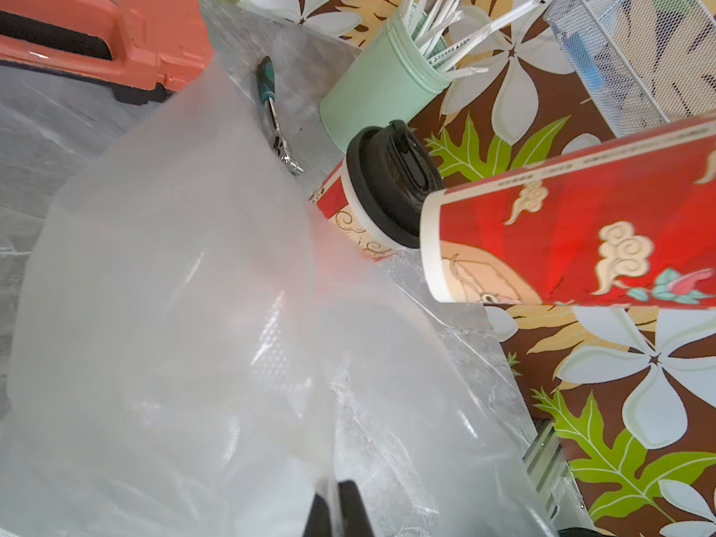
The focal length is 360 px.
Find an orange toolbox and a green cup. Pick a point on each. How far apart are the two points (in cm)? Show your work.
Orange toolbox: at (121, 34), depth ≈ 29.0 cm
Green cup: at (388, 83), depth ≈ 43.8 cm
Difference across the image ≈ 24.2 cm
Depth difference = 43.8 - 29.0 = 14.8 cm
Total distance = sqrt(difference across the image^2 + depth difference^2) = sqrt(24.2^2 + 14.8^2) = 28.4 cm
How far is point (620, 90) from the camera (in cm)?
42.5
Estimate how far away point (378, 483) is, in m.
0.373
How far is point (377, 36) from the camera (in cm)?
44.0
